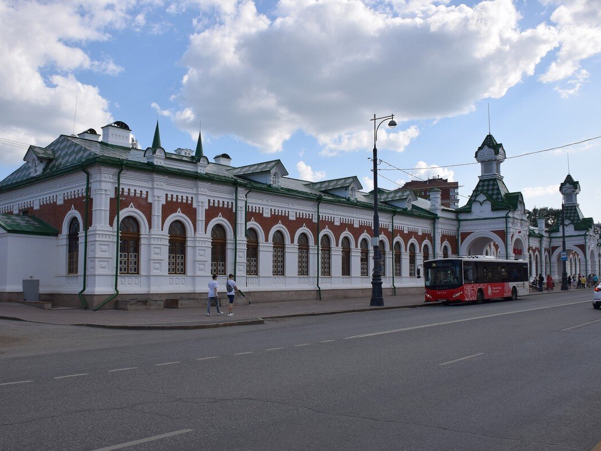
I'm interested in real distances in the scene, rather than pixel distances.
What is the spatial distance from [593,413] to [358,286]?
29934mm

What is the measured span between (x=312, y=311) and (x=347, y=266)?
1379 cm

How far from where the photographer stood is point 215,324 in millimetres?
17610

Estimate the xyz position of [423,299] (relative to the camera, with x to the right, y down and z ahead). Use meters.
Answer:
(7.87, 4.73, 35.04)

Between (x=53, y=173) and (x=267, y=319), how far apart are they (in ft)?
43.1

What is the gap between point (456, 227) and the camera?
158 ft

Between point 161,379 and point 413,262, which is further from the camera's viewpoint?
point 413,262

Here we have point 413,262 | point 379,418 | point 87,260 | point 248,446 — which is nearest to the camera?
point 248,446

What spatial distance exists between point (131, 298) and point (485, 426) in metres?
20.2

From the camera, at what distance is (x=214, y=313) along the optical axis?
72.1 feet

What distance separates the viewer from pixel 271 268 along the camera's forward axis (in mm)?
30645

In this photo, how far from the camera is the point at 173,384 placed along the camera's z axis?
8.37m

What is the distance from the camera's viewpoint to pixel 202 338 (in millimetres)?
14468

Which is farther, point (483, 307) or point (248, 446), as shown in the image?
point (483, 307)

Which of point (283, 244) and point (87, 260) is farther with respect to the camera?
point (283, 244)

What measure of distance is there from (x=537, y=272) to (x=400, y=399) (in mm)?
62809

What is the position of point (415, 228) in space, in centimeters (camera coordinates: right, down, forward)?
(912, 27, 4321)

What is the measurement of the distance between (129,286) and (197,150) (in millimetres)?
10280

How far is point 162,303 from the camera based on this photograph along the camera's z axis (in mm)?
23412

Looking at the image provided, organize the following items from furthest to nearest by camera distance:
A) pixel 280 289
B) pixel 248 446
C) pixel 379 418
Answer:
1. pixel 280 289
2. pixel 379 418
3. pixel 248 446

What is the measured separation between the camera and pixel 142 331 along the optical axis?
16.4 meters

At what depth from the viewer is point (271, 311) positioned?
23343 mm

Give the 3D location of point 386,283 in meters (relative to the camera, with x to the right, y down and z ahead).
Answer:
(6.23, 4.24, 39.65)
